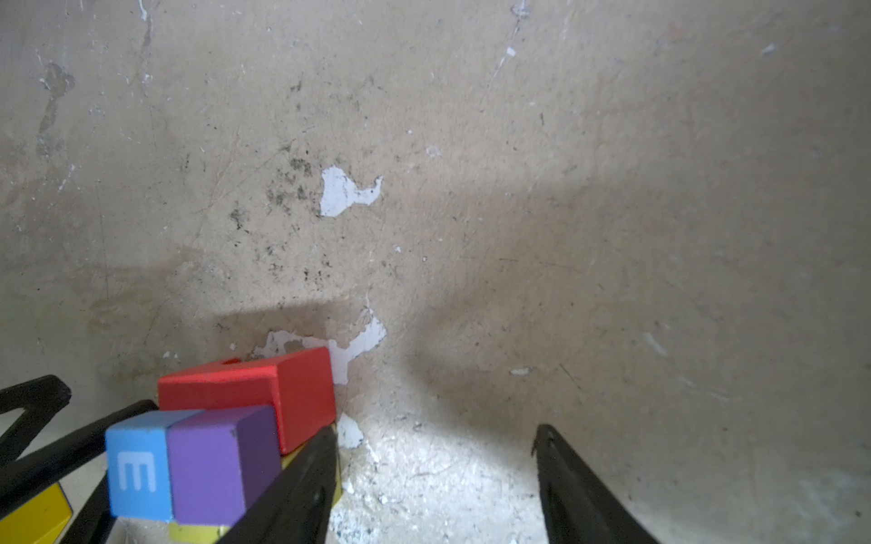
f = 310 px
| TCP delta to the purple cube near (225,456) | Left: 0.064m, down: 0.004m, back: 0.000m |
